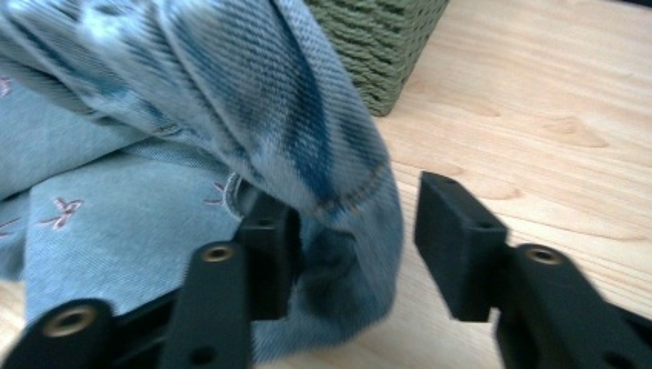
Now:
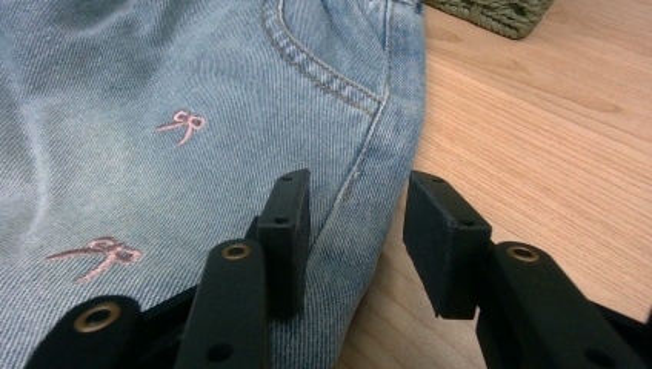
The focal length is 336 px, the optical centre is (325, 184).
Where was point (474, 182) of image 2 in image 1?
hidden
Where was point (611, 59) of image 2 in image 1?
[457, 122]
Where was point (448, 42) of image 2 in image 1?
hidden
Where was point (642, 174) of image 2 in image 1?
hidden
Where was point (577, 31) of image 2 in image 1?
[431, 99]
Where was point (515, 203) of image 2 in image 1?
hidden
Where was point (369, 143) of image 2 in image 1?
hidden
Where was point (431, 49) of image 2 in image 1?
hidden
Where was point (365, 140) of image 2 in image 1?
hidden
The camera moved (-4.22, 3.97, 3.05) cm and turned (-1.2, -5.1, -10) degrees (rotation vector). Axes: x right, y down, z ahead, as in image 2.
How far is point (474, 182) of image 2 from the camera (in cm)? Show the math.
Match in image 1: hidden, so can't triangulate
Depth: about 13.6 cm
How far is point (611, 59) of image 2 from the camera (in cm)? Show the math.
Match in image 1: (457, 122)
Lens distortion: small
With the camera's turn undone = (457, 122) rotated by (1.2, 5.1, 10) degrees = (503, 140)
Disparity in x = 503 - 611 = -108 px
Pixels from centre = 503 - 325 = 178 px
Depth = (focal length * move right - pixels from centre * move ahead) / disparity = (336 * (-4.22) - 178 * 3.05) / (-108) = (-1417.92 - 542.9) / (-108) = -1960.82 / (-108) = 18.2 cm
